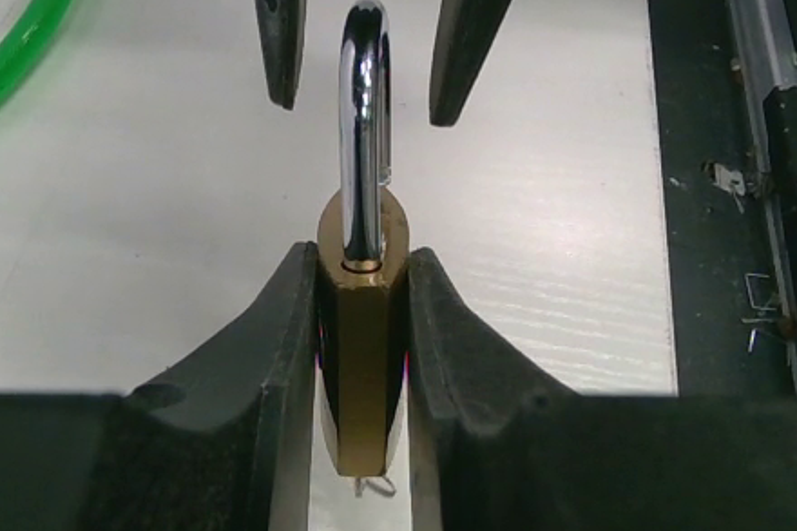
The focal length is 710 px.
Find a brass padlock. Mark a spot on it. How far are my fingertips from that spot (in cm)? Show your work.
Where the fingertips would meet: pixel (363, 262), depth ≈ 14.9 cm
Brass padlock: pixel (363, 236), depth ≈ 12.0 cm
Forward = object depth − fingertip depth = 12.0 − 14.9 = -2.9 cm
Right of the fingertips ≈ 0.1 cm
Down from the fingertips ≈ -0.8 cm
Straight-line distance = √(forward² + right² + down²) = √((-2.9)² + 0.1² + (-0.8)²) = 3.0 cm
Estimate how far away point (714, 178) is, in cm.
25.0
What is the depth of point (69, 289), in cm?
20.0
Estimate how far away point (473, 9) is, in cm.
12.5
